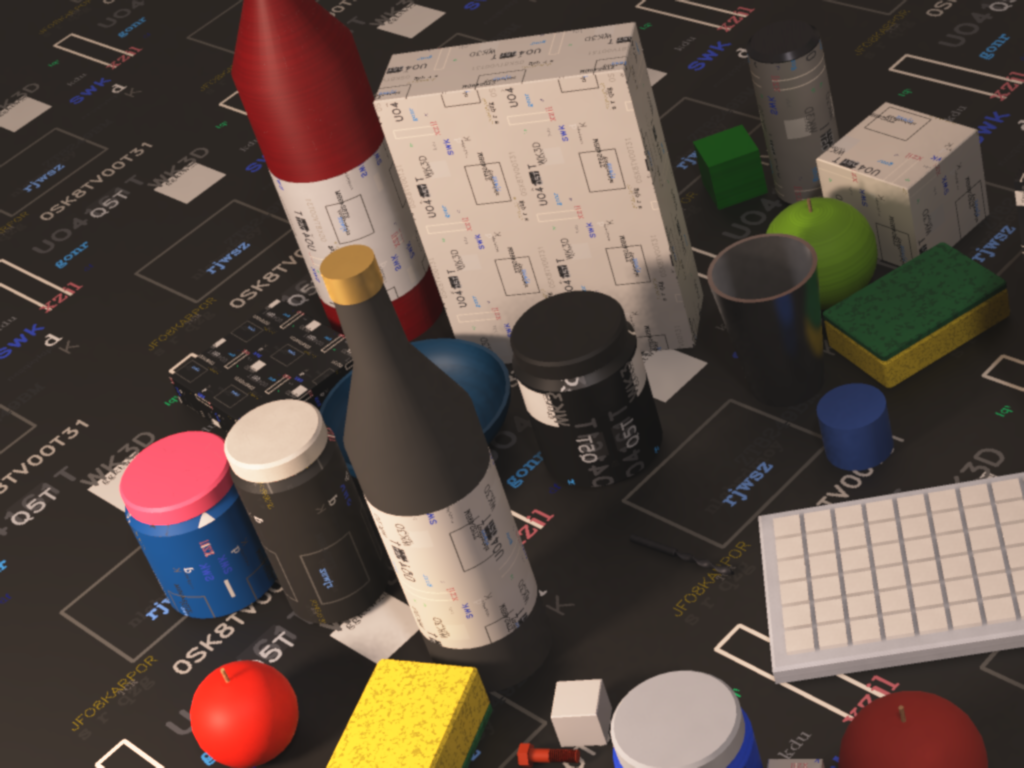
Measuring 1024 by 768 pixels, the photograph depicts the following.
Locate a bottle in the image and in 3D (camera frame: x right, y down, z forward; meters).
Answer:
(434, 490), at (-0.043, 0.059, 1.136)

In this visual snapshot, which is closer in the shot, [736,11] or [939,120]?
[939,120]

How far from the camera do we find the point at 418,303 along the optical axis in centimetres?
152.0

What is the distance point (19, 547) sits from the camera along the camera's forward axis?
146.0cm

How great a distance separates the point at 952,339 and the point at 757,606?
0.250 meters

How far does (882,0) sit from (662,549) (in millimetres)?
650

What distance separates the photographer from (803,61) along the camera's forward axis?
1.450 meters

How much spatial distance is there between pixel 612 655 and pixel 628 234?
302 mm

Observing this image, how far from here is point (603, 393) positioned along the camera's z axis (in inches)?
51.14

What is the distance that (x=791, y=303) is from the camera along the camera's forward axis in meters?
1.303

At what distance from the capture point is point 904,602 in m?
1.185

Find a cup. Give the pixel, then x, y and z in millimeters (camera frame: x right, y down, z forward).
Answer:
(773,324), at (167, -38, 1312)

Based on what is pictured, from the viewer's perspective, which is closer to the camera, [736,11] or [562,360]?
[562,360]

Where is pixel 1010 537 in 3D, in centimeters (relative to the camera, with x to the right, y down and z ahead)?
(29.2, 9.0, 120.3)

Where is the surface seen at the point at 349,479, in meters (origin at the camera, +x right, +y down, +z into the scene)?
(-0.101, 0.059, 1.278)

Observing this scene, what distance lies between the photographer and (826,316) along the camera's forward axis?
1.381 m

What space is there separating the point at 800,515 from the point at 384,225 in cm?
39.1

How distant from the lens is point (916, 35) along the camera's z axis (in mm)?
1673
